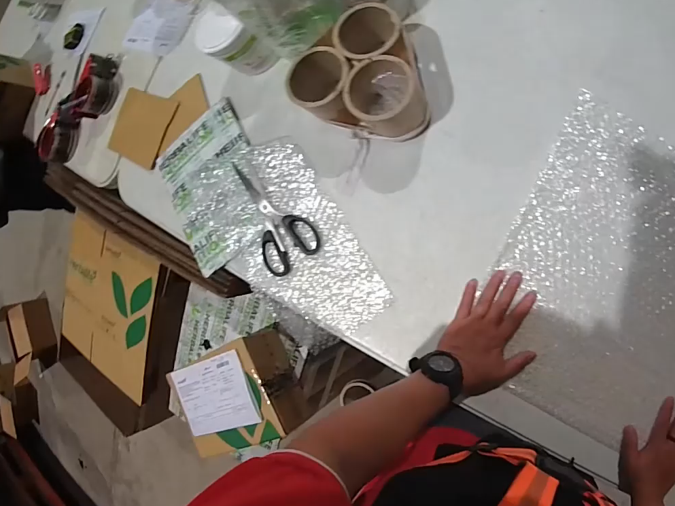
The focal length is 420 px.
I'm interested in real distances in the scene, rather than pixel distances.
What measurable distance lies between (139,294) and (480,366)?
2.793 ft

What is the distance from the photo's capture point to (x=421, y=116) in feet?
1.723

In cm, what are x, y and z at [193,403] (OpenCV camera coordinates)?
(-32.9, 31.6, 84.1)

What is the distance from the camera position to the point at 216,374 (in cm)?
79.7

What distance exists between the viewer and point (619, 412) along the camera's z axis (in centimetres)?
43.9

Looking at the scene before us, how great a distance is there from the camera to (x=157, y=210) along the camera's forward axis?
74.7cm

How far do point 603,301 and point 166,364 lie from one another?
1.052 metres

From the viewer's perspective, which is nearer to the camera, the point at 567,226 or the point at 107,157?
the point at 567,226

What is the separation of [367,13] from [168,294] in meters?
0.779

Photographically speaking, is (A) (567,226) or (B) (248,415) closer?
(A) (567,226)

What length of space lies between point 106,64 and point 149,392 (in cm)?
86.6

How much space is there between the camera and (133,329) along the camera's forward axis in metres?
0.999

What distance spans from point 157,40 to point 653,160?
3.146 feet

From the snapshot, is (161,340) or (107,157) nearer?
(107,157)

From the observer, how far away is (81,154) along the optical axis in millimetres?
902

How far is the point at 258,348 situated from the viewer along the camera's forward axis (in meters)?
0.801

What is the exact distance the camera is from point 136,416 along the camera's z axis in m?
1.177

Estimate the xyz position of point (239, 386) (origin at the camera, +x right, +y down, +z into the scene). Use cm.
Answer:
(-19.7, 25.1, 76.9)

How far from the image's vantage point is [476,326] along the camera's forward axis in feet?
1.639

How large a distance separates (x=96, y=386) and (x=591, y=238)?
149.0 centimetres

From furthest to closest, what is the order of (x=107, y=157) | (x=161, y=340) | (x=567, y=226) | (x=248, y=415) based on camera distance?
(x=161, y=340)
(x=107, y=157)
(x=248, y=415)
(x=567, y=226)

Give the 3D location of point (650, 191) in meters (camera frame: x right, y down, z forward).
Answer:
(0.401, -0.099, 0.432)

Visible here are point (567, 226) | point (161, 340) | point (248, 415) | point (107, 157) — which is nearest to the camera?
point (567, 226)
